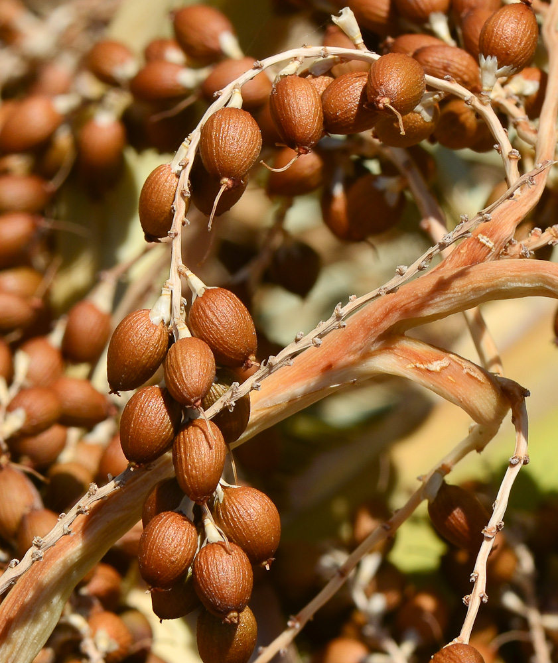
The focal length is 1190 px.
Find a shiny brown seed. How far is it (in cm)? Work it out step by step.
Position in the image: (135, 351)
Edges: (117, 391), (150, 311)
Size in the image = √((150 - 117)² + (391 - 311)²) = 87 px
Physical size ≈ 1.7 cm
Distance = focal length × physical size / size in the image = 1190 × 1.7 / 87 = 23.3 cm
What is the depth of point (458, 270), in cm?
24.5
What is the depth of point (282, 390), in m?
0.256
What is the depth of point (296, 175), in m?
0.298
